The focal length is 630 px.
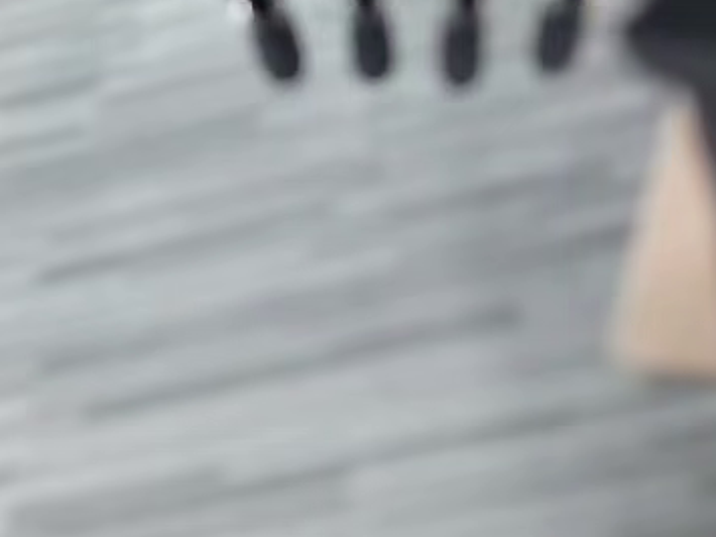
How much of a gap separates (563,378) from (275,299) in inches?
12.36

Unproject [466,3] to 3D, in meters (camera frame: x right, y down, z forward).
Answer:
(0.033, -0.080, 0.193)

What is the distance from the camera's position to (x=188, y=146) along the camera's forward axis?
0.87m

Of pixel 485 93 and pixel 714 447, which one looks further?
pixel 485 93

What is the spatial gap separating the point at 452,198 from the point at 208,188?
1.021ft

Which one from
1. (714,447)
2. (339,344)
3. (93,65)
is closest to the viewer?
(714,447)

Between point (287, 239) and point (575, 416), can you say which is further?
point (287, 239)

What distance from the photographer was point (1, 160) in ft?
3.11

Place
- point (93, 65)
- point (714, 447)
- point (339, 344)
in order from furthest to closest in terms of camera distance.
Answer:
point (93, 65)
point (339, 344)
point (714, 447)

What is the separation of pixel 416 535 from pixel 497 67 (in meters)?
0.58

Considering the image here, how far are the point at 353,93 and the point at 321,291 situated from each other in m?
0.31

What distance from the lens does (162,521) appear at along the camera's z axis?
22.73 inches

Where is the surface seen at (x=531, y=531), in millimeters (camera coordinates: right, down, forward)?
(137, 209, 479)

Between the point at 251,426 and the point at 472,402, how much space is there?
0.21m

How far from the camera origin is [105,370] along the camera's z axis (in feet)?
2.28

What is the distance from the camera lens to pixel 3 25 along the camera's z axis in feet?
3.78

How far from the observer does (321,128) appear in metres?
0.83

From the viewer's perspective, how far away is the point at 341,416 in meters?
0.59

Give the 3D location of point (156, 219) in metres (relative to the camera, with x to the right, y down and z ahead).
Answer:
(-0.243, -0.059, 0.808)

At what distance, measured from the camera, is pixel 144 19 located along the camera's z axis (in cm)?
106.7

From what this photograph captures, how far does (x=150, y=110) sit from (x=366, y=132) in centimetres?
32.7

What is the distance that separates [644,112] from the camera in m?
0.71
